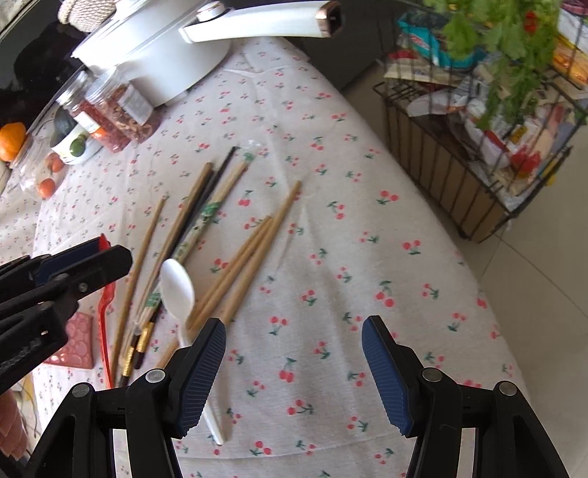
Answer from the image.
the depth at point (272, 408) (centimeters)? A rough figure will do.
around 17 centimeters
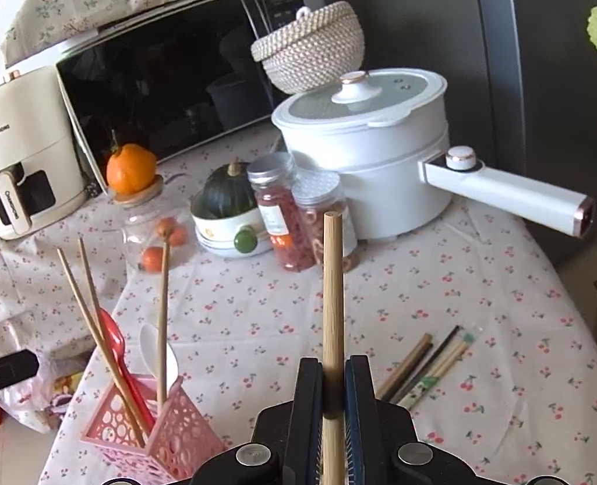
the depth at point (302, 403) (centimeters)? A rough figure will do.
around 9 centimeters
